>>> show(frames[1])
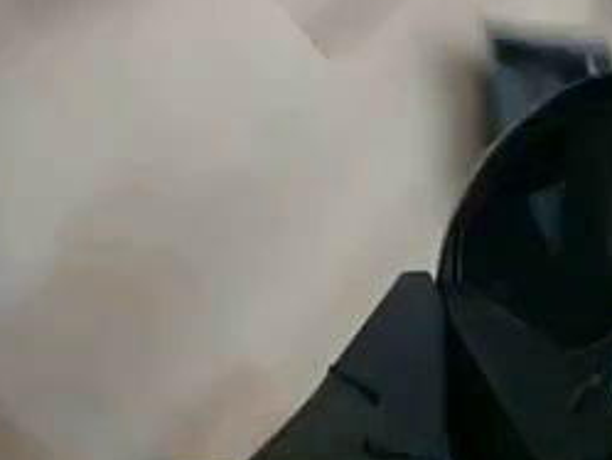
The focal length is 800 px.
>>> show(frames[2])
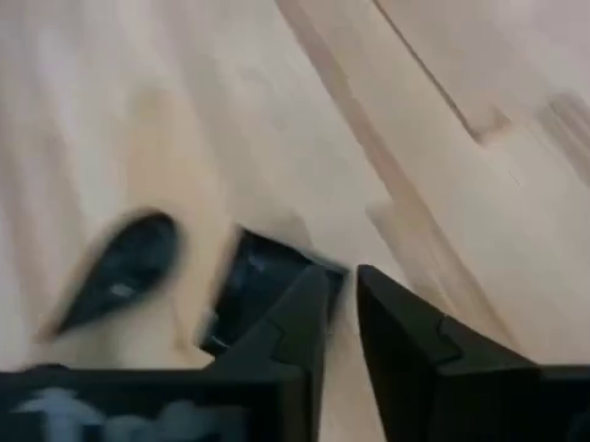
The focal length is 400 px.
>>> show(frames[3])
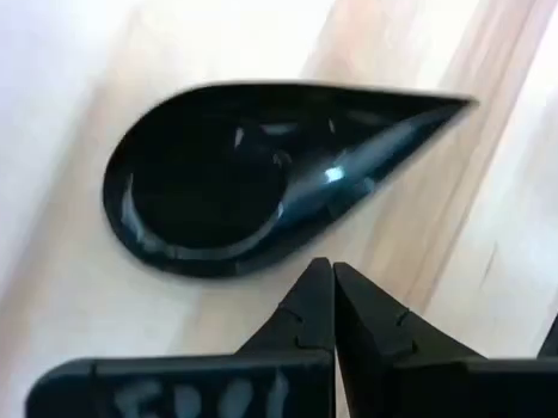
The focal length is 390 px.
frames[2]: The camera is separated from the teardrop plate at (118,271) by 23.3 cm.
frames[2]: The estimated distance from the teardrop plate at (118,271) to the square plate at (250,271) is 8.2 cm.
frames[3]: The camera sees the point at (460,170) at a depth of 13.0 cm.
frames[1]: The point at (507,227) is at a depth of 12.2 cm.
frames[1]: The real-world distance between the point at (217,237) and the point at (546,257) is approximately 13.0 cm.
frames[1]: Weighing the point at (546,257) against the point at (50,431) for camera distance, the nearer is the point at (546,257).
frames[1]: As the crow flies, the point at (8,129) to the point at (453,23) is 14.8 cm.
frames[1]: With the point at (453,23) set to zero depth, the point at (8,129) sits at -5.4 cm.
